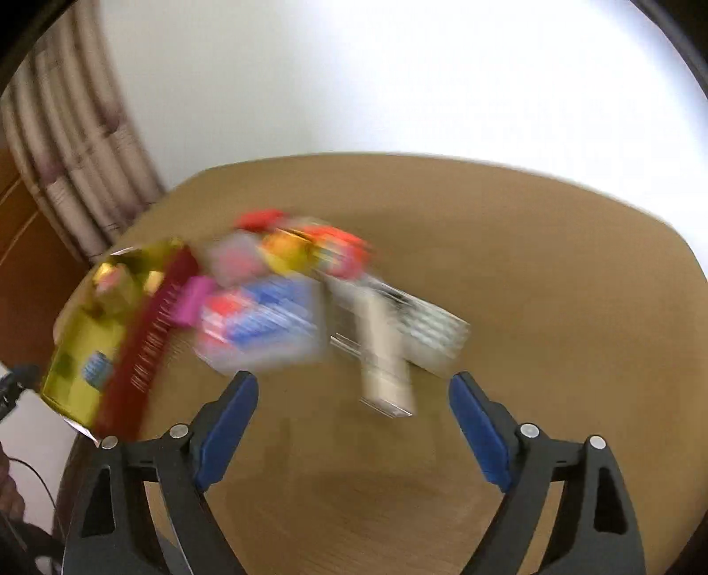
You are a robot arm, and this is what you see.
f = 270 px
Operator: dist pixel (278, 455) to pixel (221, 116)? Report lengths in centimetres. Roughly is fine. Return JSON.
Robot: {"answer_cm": 69}
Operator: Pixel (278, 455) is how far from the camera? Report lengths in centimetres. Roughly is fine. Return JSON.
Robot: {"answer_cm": 14}
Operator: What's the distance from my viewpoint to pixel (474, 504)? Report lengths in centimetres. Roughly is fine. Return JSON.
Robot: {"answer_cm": 11}
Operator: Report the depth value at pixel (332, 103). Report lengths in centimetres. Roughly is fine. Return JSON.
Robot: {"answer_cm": 40}
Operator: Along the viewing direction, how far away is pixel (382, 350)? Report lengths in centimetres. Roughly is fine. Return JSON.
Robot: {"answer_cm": 15}
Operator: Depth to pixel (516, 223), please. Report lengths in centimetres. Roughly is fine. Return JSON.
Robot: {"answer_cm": 25}
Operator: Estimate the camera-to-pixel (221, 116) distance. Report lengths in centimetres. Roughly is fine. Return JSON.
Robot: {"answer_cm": 49}
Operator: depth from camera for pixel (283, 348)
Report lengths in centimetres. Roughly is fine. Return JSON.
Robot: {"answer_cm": 18}
